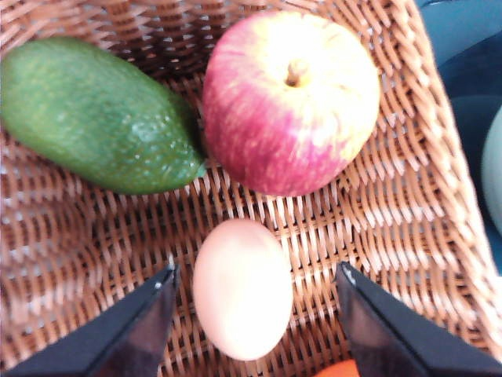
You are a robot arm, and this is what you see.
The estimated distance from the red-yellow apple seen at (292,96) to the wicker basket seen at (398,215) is 3.3 in.
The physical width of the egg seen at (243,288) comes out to 1.7 in.
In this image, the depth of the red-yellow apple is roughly 4.8 in.
